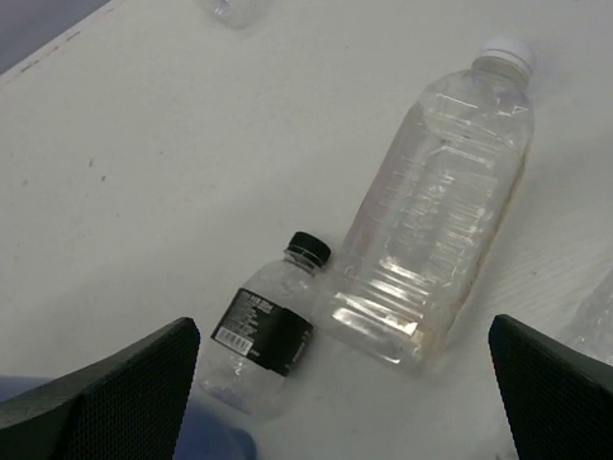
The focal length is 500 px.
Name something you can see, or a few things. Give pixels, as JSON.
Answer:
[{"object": "large clear bottle", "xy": [433, 228]}, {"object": "small black-labelled clear bottle", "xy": [260, 330]}]

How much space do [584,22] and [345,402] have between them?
1.105ft

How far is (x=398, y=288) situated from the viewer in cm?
29.2

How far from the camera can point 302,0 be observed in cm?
47.8

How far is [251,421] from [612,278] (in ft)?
0.927

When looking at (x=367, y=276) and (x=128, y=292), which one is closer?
(x=367, y=276)

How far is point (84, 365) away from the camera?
0.468 meters

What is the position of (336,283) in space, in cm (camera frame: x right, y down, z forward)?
(1.9, 3.3, 30.6)

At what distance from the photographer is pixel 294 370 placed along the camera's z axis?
384 millimetres

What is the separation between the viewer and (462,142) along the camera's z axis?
302 millimetres

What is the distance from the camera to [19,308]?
1.702 feet

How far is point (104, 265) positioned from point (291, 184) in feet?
0.666

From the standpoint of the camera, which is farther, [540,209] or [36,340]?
[36,340]

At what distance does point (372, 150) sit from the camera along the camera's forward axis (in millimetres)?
408

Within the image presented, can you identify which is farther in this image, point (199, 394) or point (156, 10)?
point (156, 10)

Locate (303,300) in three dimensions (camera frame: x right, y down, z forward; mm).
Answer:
(-2, 51, 360)

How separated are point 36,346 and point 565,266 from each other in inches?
18.87

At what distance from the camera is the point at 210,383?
342mm
